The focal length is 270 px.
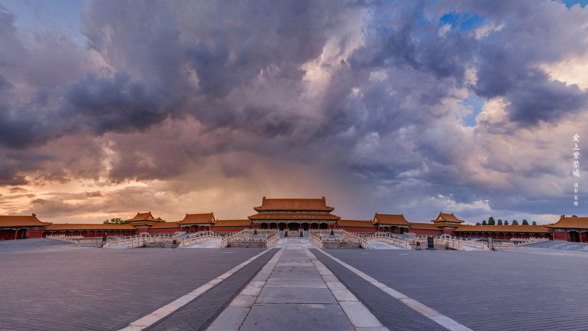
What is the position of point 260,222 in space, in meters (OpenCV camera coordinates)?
(-8.52, 14.39, 67.56)

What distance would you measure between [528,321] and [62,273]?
17.4 meters

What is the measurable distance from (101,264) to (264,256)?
9.98 m

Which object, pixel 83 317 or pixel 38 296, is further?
pixel 38 296

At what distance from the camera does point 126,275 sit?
11953 mm

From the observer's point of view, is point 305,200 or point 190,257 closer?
point 190,257

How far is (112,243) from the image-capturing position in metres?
36.9

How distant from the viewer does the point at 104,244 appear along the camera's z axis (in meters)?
35.5

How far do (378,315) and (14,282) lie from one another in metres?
13.6

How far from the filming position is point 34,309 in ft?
22.7

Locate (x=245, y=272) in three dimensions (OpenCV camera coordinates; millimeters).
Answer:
(-2209, 4842, 12203)

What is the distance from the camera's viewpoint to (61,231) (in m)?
63.1

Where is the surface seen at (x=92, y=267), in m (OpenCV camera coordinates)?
(-10.83, 5.50, 14.45)

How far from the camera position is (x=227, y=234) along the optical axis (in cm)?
4978

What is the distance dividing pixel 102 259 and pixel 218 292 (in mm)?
15434

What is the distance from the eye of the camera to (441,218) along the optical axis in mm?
76938

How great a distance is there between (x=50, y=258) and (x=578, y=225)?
261ft

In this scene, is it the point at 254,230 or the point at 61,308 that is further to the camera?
the point at 254,230

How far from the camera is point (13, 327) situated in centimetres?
562

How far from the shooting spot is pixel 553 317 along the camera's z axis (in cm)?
662

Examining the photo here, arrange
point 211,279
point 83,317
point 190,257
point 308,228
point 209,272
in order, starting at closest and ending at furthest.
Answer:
1. point 83,317
2. point 211,279
3. point 209,272
4. point 190,257
5. point 308,228

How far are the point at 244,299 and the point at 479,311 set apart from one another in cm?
612

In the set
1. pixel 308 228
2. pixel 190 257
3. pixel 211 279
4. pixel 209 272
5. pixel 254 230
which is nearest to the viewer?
pixel 211 279
